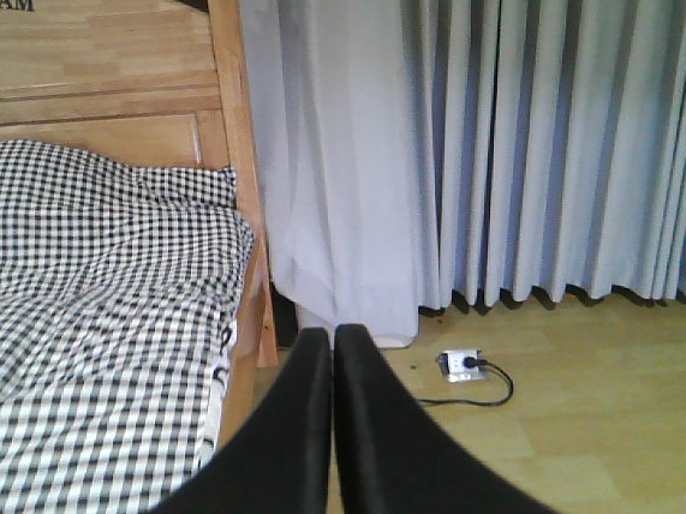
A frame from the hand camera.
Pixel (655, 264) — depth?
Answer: 6.0 ft
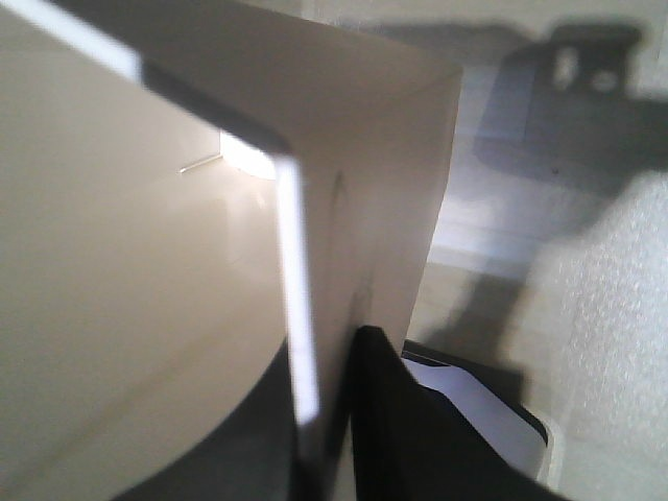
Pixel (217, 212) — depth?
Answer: 1.5 ft
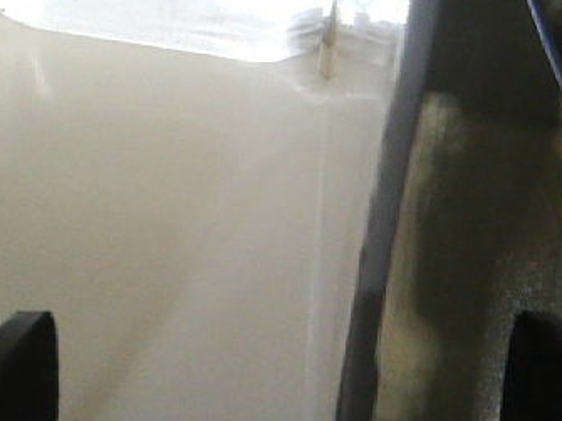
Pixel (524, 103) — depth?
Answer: 1.8 ft
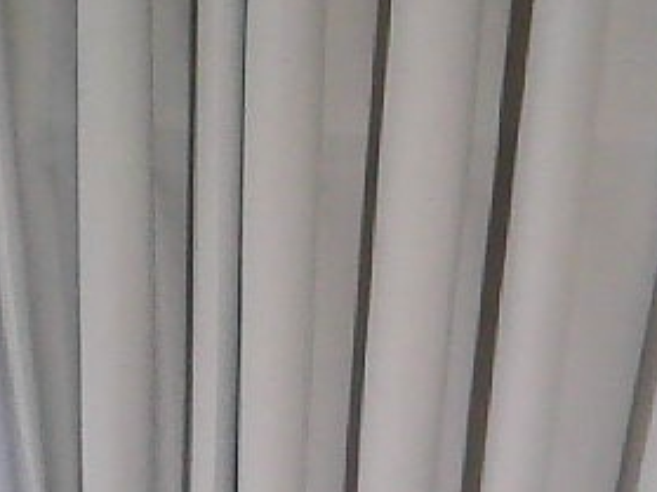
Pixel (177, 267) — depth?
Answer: 3.2 ft
